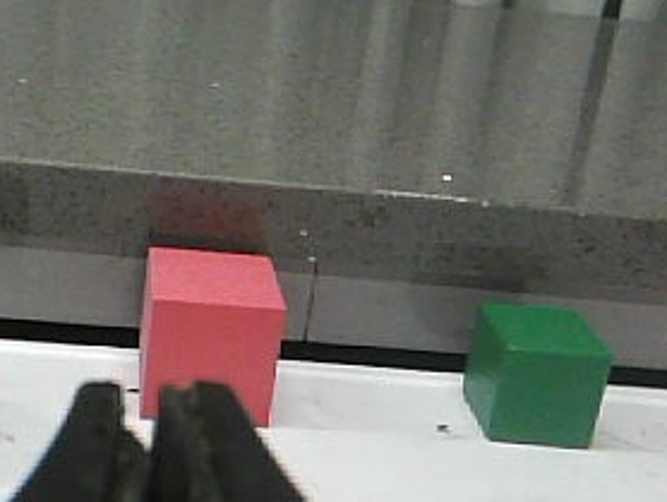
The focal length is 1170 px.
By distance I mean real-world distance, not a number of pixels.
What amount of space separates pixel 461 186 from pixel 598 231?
2.71 inches

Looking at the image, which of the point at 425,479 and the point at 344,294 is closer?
the point at 425,479

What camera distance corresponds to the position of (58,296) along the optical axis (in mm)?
586

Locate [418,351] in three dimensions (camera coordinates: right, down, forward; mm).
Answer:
(44, 52, 631)

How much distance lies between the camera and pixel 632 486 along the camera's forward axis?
0.553 m

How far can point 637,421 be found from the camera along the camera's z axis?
61.1 centimetres

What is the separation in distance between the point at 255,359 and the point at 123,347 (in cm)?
10.3

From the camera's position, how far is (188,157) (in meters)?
0.591

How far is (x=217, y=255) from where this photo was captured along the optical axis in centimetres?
56.3

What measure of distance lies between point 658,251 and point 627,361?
0.067 m

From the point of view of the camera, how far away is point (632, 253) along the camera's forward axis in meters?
0.614

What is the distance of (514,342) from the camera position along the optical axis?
1.828 ft

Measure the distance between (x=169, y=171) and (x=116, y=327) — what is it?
91mm

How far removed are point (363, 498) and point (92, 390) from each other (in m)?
0.399

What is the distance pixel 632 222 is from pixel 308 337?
16.9 centimetres

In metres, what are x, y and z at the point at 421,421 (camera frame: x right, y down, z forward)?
(0.041, 0.081, 0.575)

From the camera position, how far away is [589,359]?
0.556 m

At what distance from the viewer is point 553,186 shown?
634 millimetres

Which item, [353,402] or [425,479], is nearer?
[425,479]

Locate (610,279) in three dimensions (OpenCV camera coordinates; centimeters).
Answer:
(13.7, 1.4, 62.0)
